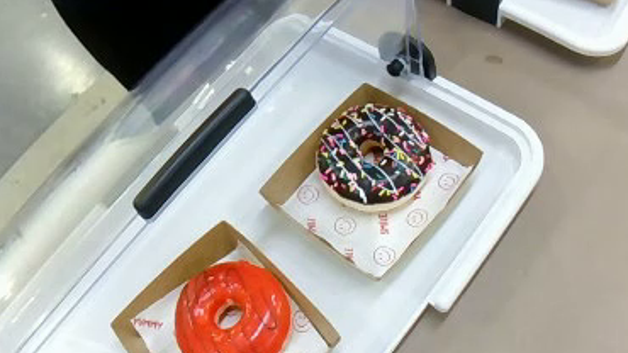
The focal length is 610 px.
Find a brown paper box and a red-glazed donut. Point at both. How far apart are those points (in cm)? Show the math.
Brown paper box: pixel (221, 240), depth ≈ 50.1 cm
Red-glazed donut: pixel (233, 285), depth ≈ 46.6 cm
Gap in the image plane ≈ 3.7 cm
Depth gap = 50.1 - 46.6 = 3.5 cm
Straight-line distance = sqrt(gap in the image plane^2 + depth gap^2) = sqrt(3.7^2 + 3.5^2) = 5.1 cm
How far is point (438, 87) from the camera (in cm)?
52.9
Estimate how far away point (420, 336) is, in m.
0.467
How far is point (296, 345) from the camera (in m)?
0.471
